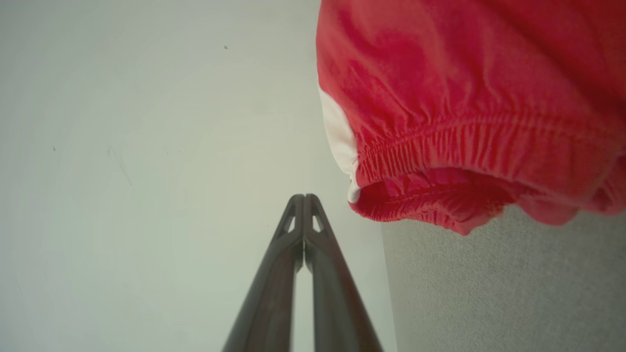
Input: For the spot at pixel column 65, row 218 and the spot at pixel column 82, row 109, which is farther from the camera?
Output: the spot at pixel column 65, row 218
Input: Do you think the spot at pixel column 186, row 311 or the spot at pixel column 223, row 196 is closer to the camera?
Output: the spot at pixel column 223, row 196
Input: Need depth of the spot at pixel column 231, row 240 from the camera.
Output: approximately 583 millimetres
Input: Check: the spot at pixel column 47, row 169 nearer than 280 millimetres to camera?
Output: nope
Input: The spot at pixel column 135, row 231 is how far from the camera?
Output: approximately 544 millimetres
